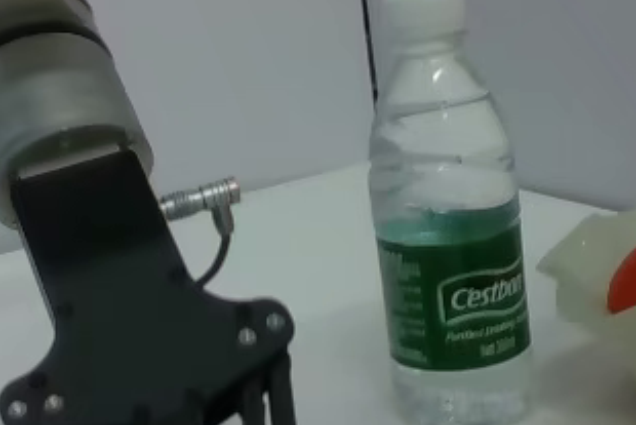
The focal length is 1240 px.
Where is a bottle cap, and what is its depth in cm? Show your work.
Position in the image: (427, 13)
Edges: (388, 20), (465, 7)
Span in pixels = sqrt((465 - 388)**2 + (20 - 7)**2) = 78 px
True span ~ 3.0 cm
Distance from the camera = focal length * true span / span in pixels = 1240 * 3.0 / 78 = 47.7 cm
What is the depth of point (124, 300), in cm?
36.2
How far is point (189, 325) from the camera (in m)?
0.360
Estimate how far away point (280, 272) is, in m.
0.770
